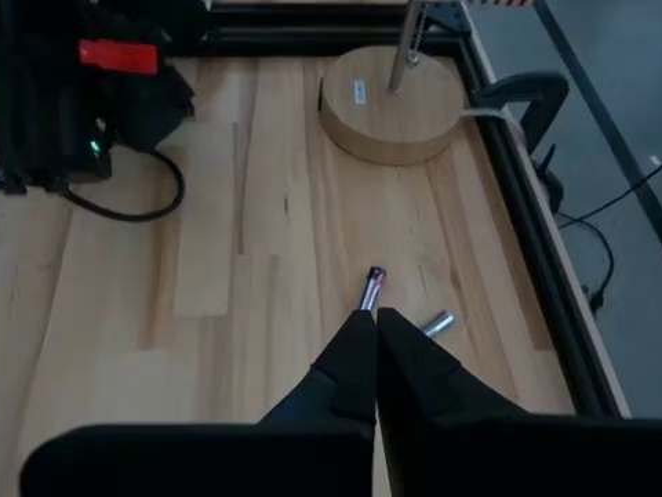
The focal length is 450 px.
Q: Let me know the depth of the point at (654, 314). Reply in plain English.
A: From where the picture was taken, the point at (654, 314) is about 131.1 centimetres away.
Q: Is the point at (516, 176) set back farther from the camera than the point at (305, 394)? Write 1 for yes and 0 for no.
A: 1
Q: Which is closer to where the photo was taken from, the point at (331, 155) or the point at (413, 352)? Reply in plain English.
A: For the point at (331, 155) versus the point at (413, 352), closer to the camera is the point at (413, 352).
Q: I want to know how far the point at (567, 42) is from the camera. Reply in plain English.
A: Measured from the camera, the point at (567, 42) is 198.3 centimetres away.
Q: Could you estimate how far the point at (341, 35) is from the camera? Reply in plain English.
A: Judging by eye, the point at (341, 35) is 50.6 centimetres from the camera.
